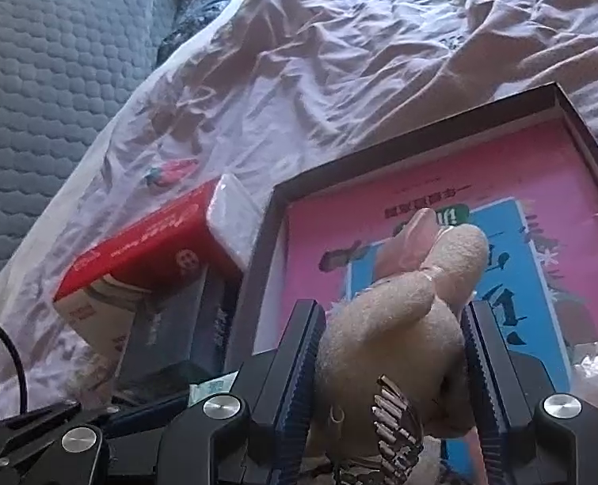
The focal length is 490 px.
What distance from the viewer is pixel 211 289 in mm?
297

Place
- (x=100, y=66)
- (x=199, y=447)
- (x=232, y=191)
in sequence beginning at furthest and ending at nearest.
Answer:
(x=100, y=66) → (x=232, y=191) → (x=199, y=447)

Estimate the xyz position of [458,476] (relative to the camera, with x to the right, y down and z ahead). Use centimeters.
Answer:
(5.7, 9.4, 17.0)

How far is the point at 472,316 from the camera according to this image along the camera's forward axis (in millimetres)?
107

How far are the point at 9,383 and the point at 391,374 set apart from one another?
1.814 feet

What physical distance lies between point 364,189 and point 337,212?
0.026 meters

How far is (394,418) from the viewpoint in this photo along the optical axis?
0.097m

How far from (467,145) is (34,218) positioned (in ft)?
2.845

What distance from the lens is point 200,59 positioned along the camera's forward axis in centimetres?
78.0

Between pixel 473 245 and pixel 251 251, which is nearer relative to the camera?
pixel 473 245

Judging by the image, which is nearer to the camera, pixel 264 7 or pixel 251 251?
pixel 251 251

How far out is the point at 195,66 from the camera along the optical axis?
31.48 inches

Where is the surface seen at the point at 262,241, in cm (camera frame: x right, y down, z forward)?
(-2.5, 0.0, 34.1)

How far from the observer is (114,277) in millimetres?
339

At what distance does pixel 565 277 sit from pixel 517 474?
7.28 inches

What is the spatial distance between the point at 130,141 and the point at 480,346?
2.503 ft

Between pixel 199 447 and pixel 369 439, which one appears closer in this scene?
pixel 199 447

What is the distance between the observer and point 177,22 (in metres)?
1.549

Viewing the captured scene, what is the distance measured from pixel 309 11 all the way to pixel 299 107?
0.278 metres

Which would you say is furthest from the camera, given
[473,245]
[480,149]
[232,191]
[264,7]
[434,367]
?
[264,7]

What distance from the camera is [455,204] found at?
29.8 centimetres

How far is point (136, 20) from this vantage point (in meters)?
1.404

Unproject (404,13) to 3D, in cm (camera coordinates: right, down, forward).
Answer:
(13.0, -29.9, 57.7)
